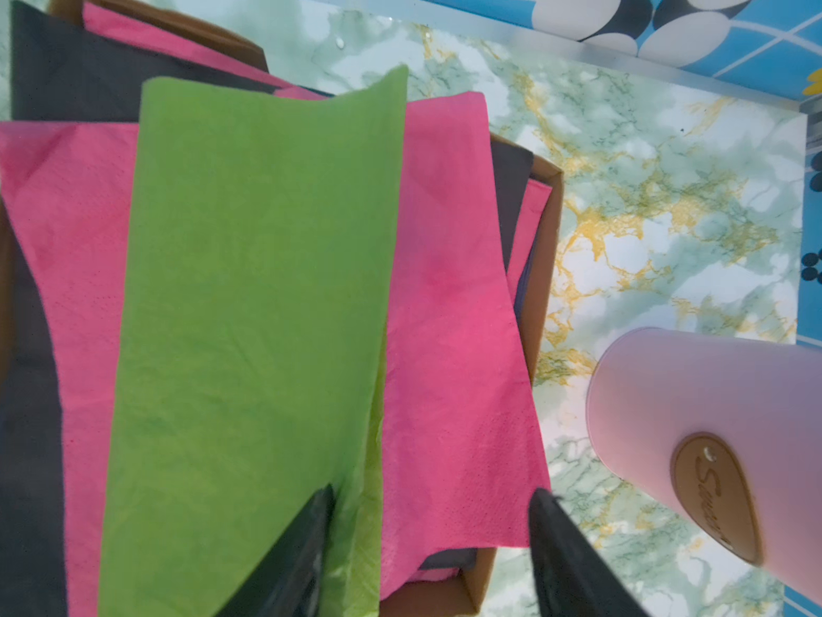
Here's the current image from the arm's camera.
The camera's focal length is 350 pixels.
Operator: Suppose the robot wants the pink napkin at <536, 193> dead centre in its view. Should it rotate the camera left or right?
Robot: right
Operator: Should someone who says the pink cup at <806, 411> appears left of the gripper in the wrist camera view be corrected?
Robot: yes
